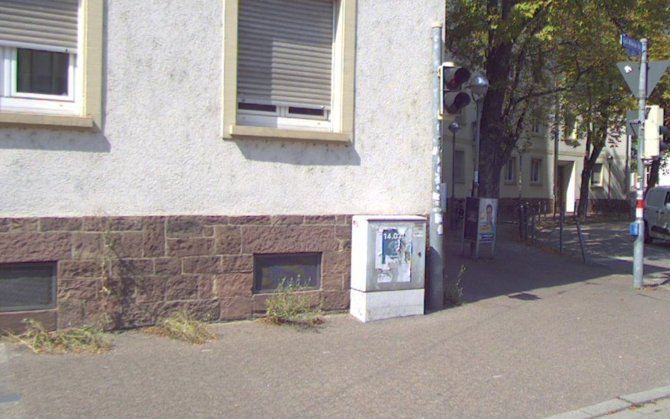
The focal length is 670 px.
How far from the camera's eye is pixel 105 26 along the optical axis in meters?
6.20

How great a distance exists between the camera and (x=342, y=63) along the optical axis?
7418 mm

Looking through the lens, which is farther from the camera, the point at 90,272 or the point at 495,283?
the point at 495,283

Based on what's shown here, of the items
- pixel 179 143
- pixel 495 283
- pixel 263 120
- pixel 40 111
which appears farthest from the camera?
pixel 495 283

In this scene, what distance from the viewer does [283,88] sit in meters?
7.25

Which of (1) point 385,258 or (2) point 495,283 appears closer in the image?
(1) point 385,258

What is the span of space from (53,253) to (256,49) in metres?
2.82

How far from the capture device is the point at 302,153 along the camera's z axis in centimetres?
724

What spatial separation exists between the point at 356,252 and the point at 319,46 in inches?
88.6

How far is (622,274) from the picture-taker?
12669 mm

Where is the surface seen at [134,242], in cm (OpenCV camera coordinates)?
(-188, 30, 635)

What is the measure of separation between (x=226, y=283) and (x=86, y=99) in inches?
84.6

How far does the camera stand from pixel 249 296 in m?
6.93

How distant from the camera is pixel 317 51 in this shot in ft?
24.3

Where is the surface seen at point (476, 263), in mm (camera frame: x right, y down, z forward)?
(2658, 974, 12529)

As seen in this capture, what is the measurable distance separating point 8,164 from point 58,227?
2.19 ft

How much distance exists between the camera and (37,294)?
601 centimetres

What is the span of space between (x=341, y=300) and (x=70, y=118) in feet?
10.9

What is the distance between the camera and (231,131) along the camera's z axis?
6831 mm

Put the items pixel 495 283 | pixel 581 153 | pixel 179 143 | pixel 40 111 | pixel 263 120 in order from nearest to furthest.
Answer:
pixel 40 111 < pixel 179 143 < pixel 263 120 < pixel 495 283 < pixel 581 153

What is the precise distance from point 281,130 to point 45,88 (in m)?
2.28

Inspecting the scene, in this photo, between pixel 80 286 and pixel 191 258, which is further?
pixel 191 258

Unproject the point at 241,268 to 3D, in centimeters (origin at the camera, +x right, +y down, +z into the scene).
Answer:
(-94, 58, 690)
